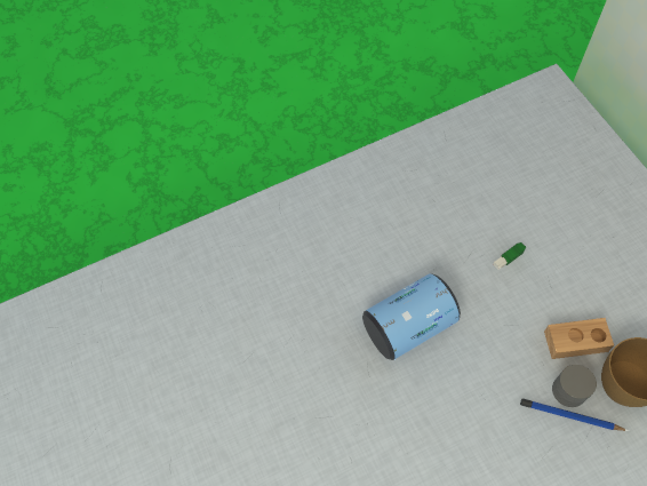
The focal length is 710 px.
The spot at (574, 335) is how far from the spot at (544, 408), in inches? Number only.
4.2
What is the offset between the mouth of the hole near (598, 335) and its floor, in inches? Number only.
0.6
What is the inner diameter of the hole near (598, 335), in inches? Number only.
0.8
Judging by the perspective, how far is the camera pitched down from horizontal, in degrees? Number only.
61
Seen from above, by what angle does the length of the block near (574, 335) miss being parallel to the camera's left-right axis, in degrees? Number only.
7
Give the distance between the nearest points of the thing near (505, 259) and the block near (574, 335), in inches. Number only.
4.1
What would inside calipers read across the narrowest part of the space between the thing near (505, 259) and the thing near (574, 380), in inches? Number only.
6.6
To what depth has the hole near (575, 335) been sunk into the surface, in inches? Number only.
0.3
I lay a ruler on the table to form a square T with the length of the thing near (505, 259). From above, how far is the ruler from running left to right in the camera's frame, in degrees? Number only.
57
